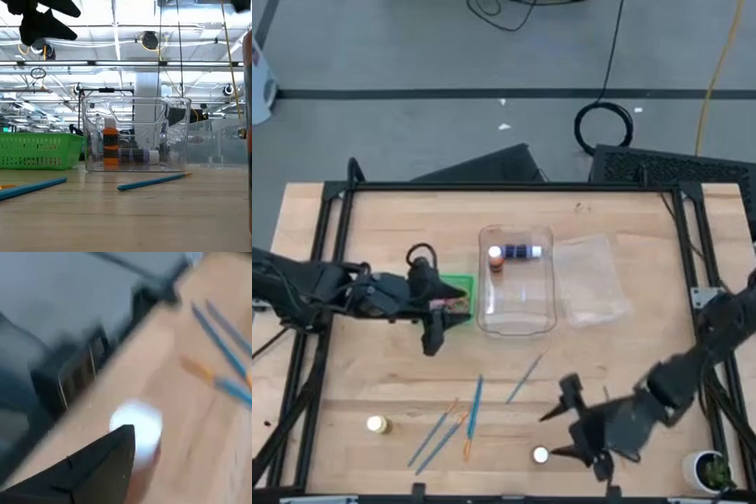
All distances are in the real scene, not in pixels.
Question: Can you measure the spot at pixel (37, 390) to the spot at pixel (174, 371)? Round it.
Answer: 0.14 metres

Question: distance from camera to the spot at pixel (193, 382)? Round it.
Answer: 0.29 metres

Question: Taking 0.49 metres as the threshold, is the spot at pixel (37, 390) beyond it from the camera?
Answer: No

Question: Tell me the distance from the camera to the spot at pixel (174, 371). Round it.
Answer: 0.30 metres

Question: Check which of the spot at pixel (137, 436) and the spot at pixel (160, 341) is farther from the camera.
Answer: The spot at pixel (160, 341)

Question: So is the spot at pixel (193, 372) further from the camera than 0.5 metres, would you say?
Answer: No

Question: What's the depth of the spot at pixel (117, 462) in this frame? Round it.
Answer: 0.09 metres

